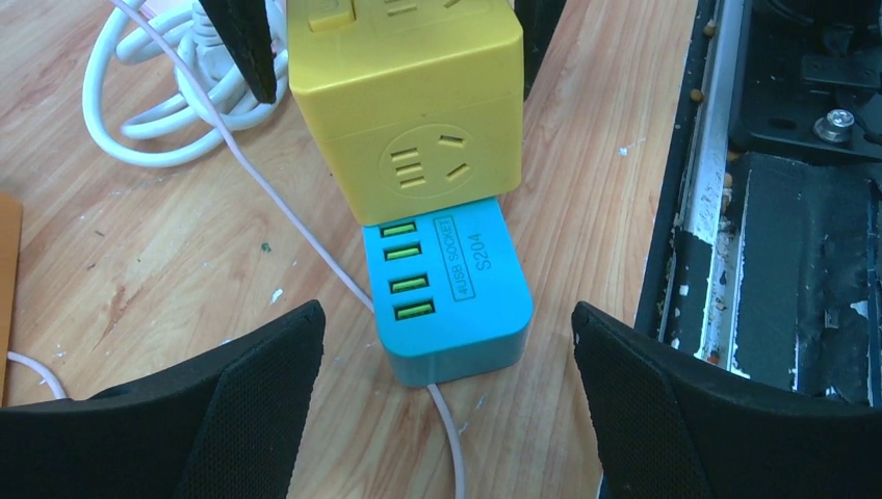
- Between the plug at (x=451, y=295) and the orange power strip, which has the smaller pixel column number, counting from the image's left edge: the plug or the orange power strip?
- the orange power strip
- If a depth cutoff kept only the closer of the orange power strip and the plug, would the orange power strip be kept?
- no
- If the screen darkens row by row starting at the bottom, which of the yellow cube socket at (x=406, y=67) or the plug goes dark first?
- the plug
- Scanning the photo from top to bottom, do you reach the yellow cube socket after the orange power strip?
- no
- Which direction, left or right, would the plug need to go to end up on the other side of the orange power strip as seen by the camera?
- left
